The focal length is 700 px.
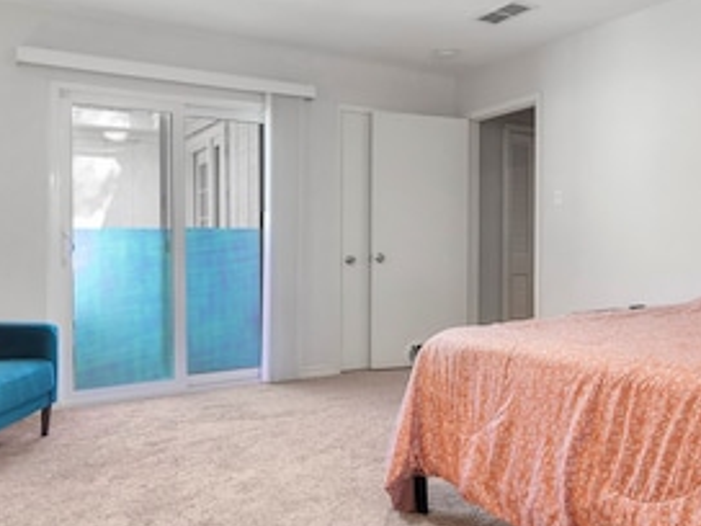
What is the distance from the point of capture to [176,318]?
5.17 m

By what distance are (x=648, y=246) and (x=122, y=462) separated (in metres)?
3.04

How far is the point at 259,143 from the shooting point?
5.51 meters

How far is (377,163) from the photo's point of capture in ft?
18.7

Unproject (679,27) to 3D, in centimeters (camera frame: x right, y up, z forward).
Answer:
(194, 140, 379)

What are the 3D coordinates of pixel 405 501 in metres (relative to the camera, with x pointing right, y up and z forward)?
(0.23, -0.89, 2.63)

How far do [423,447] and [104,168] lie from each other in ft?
11.1

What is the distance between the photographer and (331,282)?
18.5ft

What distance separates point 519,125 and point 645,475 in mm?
5135

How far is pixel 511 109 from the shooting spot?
540 centimetres

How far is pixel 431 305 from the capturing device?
19.4 ft

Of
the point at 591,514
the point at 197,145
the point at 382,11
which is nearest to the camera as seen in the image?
the point at 591,514

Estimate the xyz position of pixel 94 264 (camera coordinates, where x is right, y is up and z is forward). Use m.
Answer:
(-1.59, 0.00, 5.04)

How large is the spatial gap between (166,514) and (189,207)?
277cm

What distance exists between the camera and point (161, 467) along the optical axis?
11.2 ft

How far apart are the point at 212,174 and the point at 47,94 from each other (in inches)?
43.6

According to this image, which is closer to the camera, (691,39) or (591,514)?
(591,514)

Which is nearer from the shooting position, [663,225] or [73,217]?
[663,225]

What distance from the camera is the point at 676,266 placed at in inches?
150

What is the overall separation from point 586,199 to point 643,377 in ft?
10.1

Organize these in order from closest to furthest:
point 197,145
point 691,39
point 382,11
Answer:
1. point 691,39
2. point 382,11
3. point 197,145

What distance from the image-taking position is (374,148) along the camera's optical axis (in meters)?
5.68

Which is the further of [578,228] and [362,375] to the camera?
[362,375]
